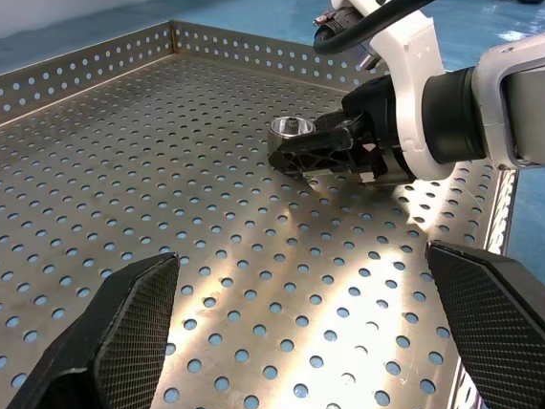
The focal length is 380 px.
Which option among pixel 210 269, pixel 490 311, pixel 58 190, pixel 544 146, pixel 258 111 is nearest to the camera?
pixel 490 311

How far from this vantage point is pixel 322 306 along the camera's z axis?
18.9cm

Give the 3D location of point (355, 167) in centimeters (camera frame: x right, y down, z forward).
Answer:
(5.1, -2.3, 23.5)

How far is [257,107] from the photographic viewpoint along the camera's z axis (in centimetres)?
35.9

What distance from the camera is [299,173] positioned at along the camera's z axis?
270 millimetres

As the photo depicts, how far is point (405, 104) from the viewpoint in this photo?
197 mm

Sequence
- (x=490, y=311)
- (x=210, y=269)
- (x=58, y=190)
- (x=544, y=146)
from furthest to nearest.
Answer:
(x=58, y=190), (x=210, y=269), (x=544, y=146), (x=490, y=311)

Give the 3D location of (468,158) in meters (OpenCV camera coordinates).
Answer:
(0.103, -0.024, 0.198)

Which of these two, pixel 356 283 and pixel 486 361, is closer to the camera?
pixel 486 361

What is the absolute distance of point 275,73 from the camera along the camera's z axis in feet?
1.40

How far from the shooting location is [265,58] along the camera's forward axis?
1.404 feet

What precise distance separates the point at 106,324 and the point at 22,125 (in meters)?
0.34

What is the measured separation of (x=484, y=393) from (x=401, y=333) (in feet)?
0.34

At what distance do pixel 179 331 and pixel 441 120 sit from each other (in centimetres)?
16.5

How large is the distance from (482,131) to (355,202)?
0.297 feet

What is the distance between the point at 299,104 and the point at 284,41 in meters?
0.09

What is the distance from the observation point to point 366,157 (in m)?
0.23

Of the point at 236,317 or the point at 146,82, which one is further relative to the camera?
the point at 146,82

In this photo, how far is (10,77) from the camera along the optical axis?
0.34m

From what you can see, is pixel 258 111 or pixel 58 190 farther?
pixel 258 111

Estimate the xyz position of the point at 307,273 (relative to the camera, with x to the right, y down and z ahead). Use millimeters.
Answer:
(19, 38, 204)

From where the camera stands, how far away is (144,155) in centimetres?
29.2

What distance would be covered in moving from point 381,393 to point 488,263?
106mm
